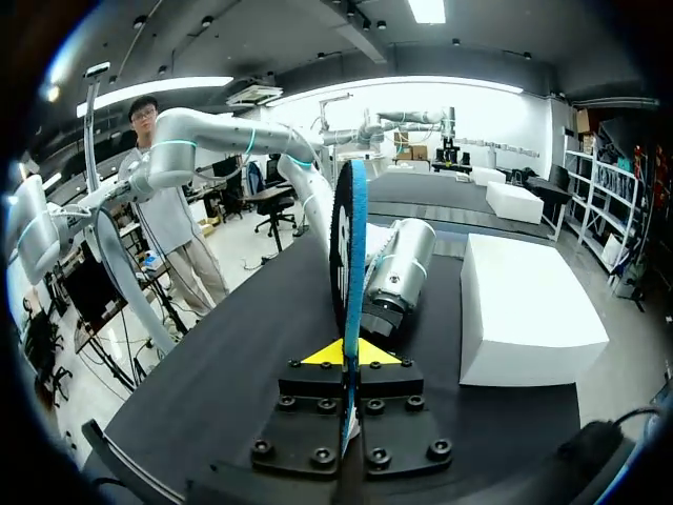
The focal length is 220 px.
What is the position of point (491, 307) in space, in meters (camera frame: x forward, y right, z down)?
(0.313, 0.234, 0.082)

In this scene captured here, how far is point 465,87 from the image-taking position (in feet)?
9.20

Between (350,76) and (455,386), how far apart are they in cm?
503.5

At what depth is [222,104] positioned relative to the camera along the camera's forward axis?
3.33m

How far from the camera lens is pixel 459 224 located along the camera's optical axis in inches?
39.48

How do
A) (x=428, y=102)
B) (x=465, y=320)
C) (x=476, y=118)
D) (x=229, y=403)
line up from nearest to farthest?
(x=229, y=403), (x=465, y=320), (x=476, y=118), (x=428, y=102)

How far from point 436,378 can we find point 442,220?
855 mm

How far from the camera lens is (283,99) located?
13.556ft

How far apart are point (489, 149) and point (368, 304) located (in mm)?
3728

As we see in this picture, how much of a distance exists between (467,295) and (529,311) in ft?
0.60

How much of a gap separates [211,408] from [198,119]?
62.1 cm

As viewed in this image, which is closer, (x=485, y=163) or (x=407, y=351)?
(x=407, y=351)

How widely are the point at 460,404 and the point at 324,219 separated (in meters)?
0.51

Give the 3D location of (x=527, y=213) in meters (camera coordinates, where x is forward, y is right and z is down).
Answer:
(0.950, 0.997, -0.261)

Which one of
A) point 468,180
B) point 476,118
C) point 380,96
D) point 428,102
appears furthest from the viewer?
point 380,96

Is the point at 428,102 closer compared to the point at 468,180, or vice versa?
the point at 468,180

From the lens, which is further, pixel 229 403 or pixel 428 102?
pixel 428 102

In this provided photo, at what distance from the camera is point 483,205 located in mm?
1236

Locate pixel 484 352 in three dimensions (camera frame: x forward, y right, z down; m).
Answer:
(0.272, 0.201, 0.143)

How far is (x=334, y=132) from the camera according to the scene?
1595mm

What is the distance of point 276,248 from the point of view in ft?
8.58

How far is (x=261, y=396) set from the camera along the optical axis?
0.34 meters

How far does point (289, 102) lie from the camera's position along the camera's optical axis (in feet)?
13.98
